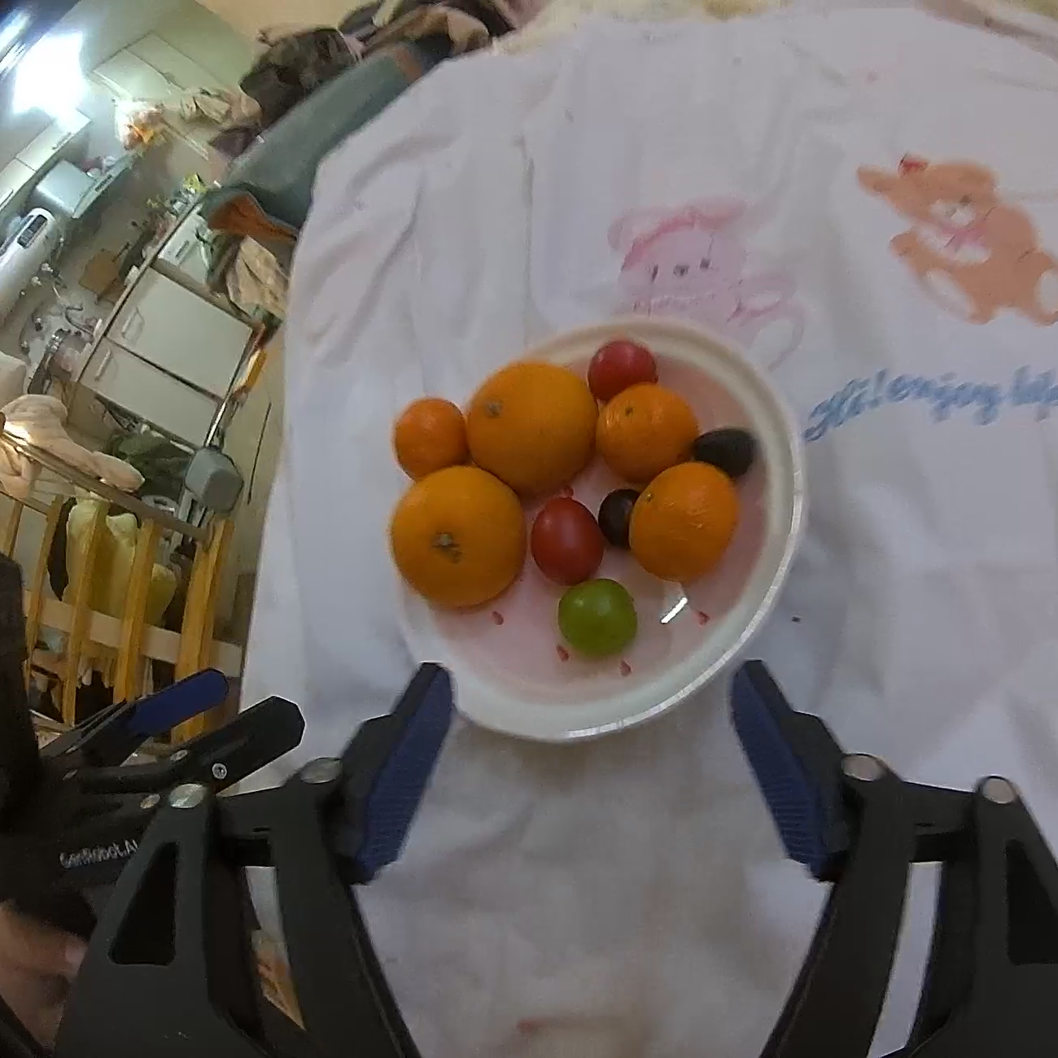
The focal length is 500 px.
[INFO] true width of the biggest orange at <459, 523> (cm): 6.0
[INFO] the green lime est. width (cm): 3.0
[INFO] the biggest orange at <459, 523> camera range (cm): 20.0
